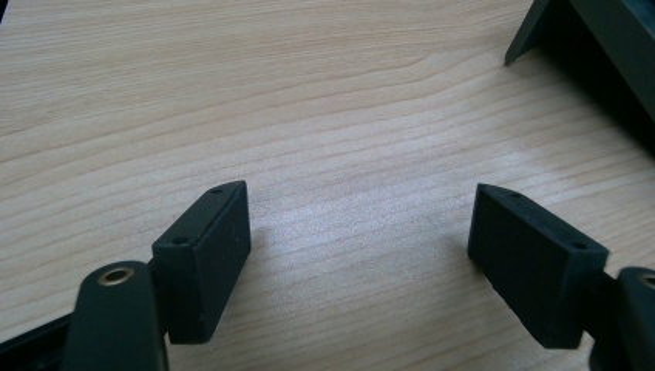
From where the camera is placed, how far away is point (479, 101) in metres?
0.137

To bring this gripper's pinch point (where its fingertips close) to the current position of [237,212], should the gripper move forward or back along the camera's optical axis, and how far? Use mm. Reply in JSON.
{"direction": "back", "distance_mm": 30}

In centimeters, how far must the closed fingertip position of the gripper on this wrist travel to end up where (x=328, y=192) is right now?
1.1

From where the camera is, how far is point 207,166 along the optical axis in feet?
0.397

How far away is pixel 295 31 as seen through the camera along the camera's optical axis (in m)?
0.158

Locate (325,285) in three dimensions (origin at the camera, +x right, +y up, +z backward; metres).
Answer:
(0.000, -0.030, -0.101)

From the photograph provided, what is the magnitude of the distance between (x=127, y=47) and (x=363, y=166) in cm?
12.2

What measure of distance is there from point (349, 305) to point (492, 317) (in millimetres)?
41

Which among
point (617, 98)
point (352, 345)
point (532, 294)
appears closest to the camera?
point (532, 294)

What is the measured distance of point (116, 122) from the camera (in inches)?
5.13

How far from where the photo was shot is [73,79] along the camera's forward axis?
142 mm

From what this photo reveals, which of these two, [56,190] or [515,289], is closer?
[515,289]

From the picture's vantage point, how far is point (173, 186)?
4.61 inches

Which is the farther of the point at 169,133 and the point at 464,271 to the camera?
the point at 169,133

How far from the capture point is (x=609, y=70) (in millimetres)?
144

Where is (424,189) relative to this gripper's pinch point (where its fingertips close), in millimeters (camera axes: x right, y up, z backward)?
(24, 5, -4)

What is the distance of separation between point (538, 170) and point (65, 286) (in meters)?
0.161

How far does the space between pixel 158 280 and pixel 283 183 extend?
0.197 feet

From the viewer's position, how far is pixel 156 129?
0.129 meters

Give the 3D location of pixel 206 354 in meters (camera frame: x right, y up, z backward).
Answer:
(-0.033, -0.047, -0.091)

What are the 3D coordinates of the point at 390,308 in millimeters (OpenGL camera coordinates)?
(19, -36, -98)

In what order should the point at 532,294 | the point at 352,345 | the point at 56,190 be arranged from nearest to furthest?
1. the point at 532,294
2. the point at 352,345
3. the point at 56,190

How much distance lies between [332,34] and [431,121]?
0.065 meters

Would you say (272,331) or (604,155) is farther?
(604,155)

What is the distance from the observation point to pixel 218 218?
0.073 meters

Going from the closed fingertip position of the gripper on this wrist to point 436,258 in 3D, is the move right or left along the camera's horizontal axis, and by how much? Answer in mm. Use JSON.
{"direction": "right", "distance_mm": 24}

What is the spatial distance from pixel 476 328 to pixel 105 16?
207mm
